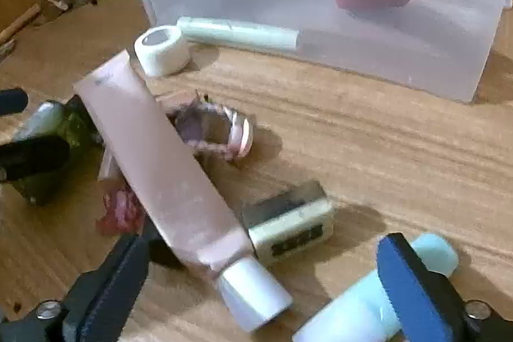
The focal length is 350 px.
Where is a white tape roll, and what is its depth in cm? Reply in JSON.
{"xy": [164, 51], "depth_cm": 23.6}
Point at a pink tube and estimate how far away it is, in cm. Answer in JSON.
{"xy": [186, 208], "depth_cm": 13.2}
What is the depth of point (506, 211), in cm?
13.9
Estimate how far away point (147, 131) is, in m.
0.148
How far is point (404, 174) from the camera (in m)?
0.164
